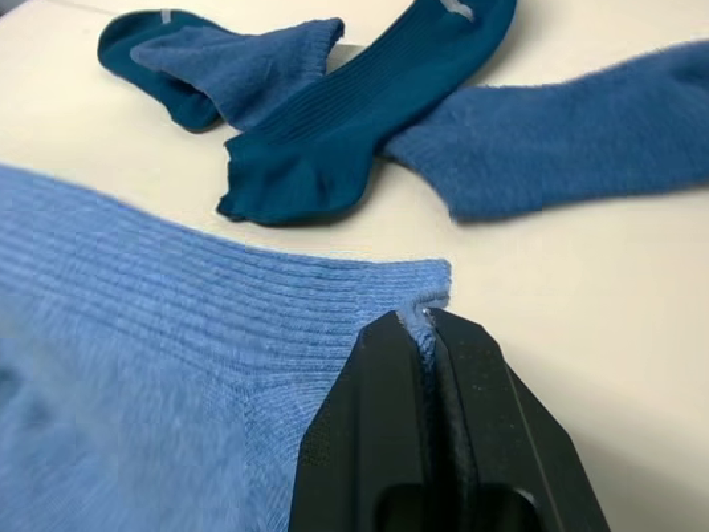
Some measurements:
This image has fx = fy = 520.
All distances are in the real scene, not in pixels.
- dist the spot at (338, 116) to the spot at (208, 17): 178 mm
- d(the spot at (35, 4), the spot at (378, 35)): 406 mm
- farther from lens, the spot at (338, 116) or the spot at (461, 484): the spot at (338, 116)
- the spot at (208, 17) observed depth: 382 mm
